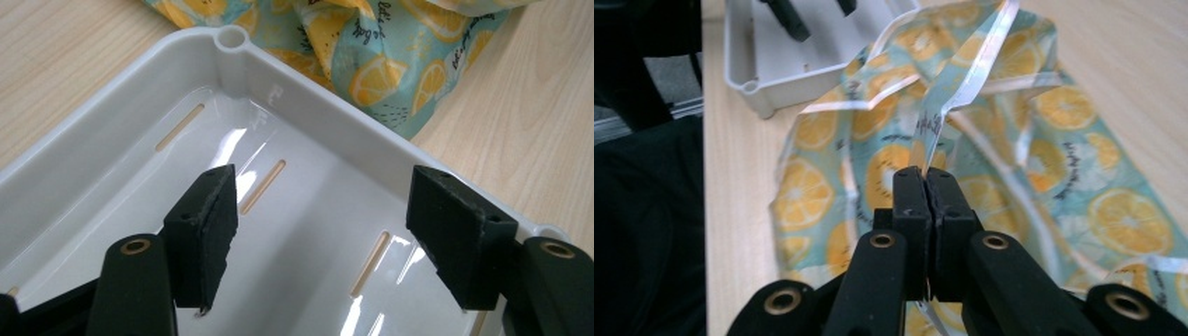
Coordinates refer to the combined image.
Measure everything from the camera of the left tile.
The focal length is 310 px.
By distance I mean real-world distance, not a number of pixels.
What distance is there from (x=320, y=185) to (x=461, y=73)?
0.098 meters

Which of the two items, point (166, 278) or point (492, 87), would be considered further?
point (492, 87)

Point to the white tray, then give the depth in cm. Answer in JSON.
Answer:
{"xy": [112, 118], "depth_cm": 13.4}

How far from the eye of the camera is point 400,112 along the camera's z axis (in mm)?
134

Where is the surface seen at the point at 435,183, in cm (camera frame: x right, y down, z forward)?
(4.0, 0.5, 8.7)

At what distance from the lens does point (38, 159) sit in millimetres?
115

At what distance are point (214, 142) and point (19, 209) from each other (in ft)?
0.277

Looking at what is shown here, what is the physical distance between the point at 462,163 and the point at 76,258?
201 mm

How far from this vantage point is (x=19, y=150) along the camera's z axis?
0.502 feet

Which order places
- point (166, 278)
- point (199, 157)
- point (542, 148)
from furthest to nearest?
point (542, 148) → point (199, 157) → point (166, 278)

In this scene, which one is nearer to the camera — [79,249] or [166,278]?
[166,278]

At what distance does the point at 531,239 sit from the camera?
0.067 metres

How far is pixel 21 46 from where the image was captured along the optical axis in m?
0.174

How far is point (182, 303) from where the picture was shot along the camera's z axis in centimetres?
7.0

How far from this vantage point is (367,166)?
152 mm

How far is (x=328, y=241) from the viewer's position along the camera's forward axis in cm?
14.9

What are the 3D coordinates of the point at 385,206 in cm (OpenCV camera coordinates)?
(4.6, 2.0, 15.7)
